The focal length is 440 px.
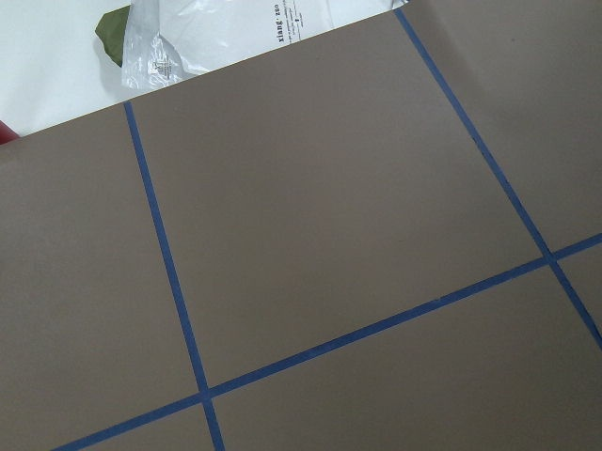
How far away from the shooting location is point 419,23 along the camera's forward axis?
61.0 cm

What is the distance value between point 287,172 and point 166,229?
0.162 metres

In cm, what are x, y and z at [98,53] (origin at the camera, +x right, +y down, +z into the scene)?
(-34.4, -29.6, 73.8)

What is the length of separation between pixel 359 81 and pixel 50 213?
43.0cm

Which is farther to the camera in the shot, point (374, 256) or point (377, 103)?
point (377, 103)

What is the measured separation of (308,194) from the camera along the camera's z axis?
0.529 m

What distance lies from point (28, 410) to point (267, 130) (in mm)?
417

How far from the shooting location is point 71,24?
76.4cm

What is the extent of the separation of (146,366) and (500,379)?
0.370 m

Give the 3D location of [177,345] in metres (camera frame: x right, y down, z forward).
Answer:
(-0.135, 0.128, 0.476)

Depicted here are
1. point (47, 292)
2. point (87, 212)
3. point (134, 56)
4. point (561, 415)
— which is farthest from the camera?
point (134, 56)

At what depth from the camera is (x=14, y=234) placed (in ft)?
1.760

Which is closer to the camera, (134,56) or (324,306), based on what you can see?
(324,306)

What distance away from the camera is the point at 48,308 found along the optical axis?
50.0 centimetres

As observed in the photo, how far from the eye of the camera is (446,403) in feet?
1.434

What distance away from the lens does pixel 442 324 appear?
0.465 m

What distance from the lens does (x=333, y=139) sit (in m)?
0.554

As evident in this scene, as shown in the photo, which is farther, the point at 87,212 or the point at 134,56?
the point at 134,56

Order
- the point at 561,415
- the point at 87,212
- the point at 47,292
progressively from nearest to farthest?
the point at 561,415 → the point at 47,292 → the point at 87,212

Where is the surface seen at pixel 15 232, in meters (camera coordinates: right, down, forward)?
(-0.352, 0.006, 0.537)

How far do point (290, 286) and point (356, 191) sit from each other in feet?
0.459

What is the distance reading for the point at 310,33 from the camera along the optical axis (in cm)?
74.0

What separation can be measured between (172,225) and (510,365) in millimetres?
403
